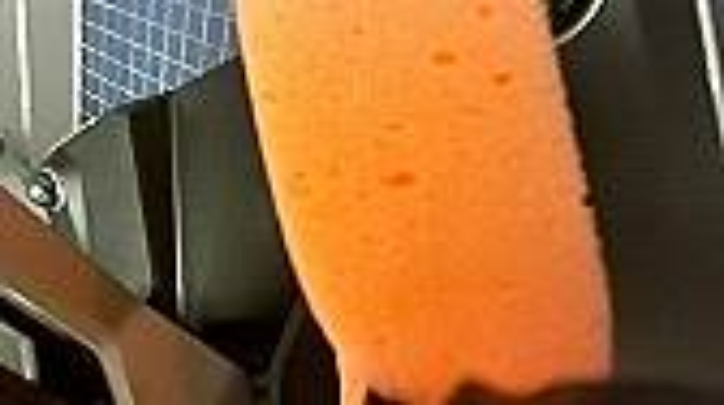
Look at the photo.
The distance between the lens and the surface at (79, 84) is 0.89 m.
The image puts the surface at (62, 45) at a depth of 0.84 m.
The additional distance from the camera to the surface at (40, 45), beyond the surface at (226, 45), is 0.19 m.
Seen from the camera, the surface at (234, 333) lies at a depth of 0.34 m.
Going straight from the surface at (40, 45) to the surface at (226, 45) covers 0.51 m.
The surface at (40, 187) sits 0.44 m from the camera.
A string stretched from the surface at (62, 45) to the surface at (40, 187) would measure 0.60 m.
